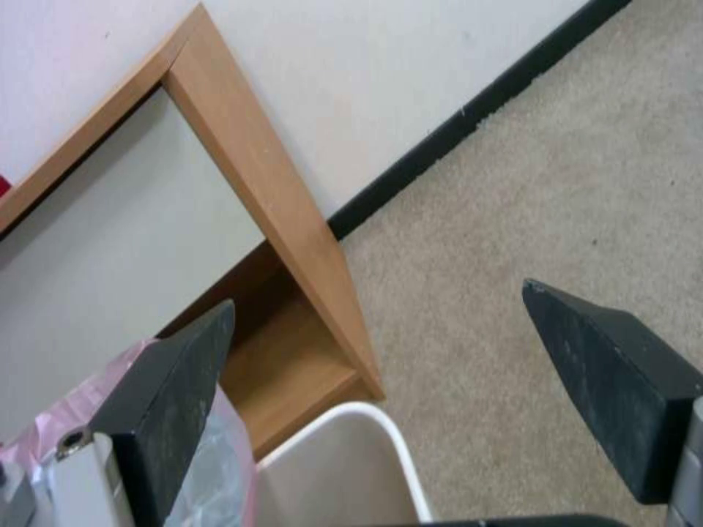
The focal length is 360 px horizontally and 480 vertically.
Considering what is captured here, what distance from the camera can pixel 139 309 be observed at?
1.341 ft

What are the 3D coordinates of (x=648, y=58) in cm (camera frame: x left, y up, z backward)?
(-58.4, 30.7, -69.5)

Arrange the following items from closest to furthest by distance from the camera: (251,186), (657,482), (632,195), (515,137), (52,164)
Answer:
(657,482), (52,164), (251,186), (632,195), (515,137)

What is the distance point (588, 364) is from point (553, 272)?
52.4 centimetres

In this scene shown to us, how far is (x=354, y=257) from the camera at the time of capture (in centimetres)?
80.3

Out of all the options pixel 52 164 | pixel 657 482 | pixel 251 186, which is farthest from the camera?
pixel 251 186

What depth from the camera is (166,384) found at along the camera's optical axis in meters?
0.085

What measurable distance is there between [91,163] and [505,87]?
2.668ft

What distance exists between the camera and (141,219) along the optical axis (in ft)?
1.195

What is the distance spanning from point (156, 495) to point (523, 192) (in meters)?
0.709

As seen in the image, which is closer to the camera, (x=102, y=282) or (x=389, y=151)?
(x=102, y=282)

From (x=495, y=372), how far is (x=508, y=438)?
0.076 m

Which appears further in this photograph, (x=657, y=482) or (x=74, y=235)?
(x=74, y=235)

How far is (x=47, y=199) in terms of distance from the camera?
326mm

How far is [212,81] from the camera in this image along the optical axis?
438mm

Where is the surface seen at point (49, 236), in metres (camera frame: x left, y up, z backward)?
(0.296, 0.021, -0.345)

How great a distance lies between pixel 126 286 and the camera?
1.285ft

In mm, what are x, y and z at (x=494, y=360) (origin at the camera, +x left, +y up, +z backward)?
(-209, -105, -523)

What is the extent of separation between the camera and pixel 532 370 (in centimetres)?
48.9

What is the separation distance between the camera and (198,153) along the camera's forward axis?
35.2 centimetres

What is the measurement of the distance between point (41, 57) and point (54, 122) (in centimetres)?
7.8

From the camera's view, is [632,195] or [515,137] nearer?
[632,195]

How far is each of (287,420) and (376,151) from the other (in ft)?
1.557
